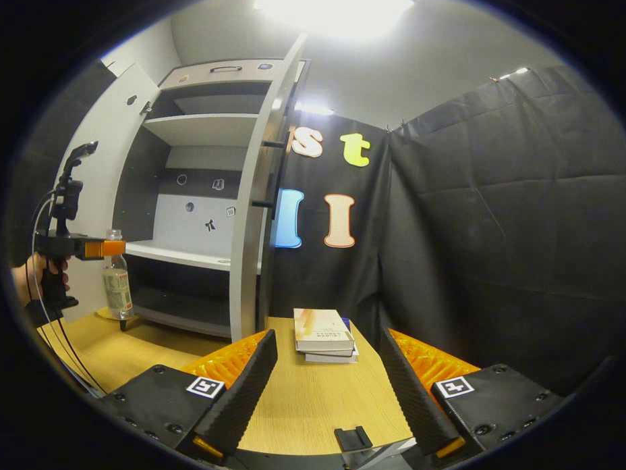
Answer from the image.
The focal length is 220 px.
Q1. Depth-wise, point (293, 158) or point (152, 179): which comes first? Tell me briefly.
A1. Point (152, 179).

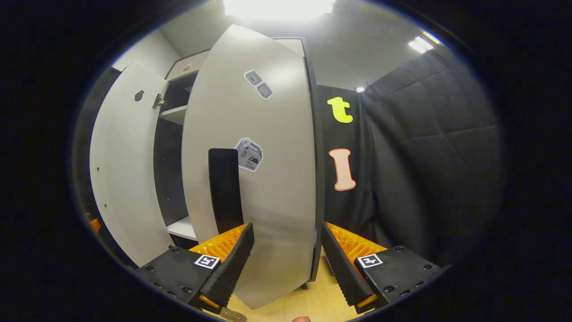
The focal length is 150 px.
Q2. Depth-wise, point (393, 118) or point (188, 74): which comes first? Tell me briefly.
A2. Point (188, 74).

